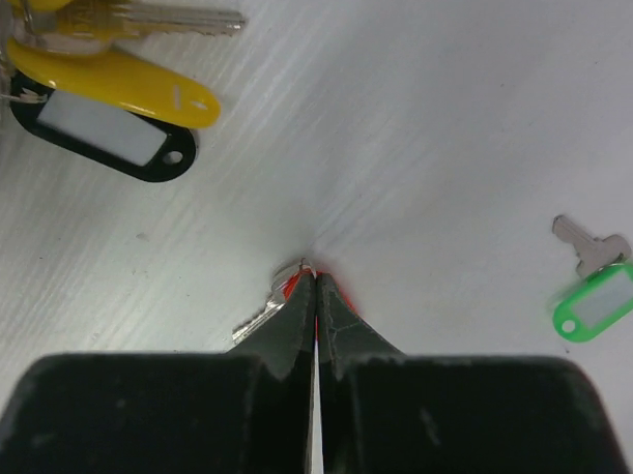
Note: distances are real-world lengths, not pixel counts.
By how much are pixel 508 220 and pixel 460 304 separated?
0.046 metres

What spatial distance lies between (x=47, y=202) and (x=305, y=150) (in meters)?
0.083

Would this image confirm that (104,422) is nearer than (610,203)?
Yes

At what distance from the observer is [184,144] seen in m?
0.122

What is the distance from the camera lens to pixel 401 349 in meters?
0.197

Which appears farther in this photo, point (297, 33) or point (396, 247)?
point (396, 247)

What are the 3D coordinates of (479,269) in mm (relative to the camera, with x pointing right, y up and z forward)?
(72, -14, 176)

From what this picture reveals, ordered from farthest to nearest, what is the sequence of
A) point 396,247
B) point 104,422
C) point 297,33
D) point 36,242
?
point 396,247, point 36,242, point 297,33, point 104,422

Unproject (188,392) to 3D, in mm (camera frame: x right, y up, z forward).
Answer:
(-10, -12, 32)

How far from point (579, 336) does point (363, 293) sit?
111 millimetres

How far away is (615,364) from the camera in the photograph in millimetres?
241

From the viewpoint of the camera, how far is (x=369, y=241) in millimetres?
158

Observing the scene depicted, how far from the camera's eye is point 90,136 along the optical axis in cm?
11.8

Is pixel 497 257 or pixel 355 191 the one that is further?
pixel 497 257

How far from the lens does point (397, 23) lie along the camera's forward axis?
0.381ft

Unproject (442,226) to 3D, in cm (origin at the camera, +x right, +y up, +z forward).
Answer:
(5.0, 0.4, 16.0)

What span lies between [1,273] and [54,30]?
0.088 m

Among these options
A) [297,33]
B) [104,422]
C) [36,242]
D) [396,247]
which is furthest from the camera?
[396,247]

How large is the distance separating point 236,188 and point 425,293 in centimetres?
9.6

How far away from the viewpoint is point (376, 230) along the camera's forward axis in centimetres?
15.5

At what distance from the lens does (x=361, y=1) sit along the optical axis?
111 millimetres

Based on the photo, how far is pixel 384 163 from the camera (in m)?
0.140

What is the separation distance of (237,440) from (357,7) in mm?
116
